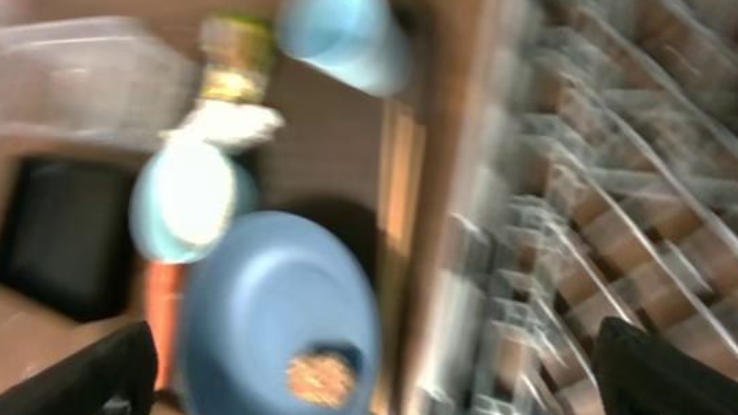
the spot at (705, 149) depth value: 10.6 inches
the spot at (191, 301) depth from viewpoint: 16.1 inches
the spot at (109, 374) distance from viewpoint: 3.2 inches
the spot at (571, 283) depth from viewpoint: 11.9 inches
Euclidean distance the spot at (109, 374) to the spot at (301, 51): 12.2 inches
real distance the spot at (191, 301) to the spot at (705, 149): 16.3 inches
